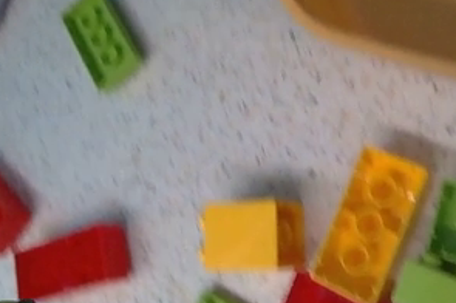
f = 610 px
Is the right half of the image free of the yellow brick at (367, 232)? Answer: No
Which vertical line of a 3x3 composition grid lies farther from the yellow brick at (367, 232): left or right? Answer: Left
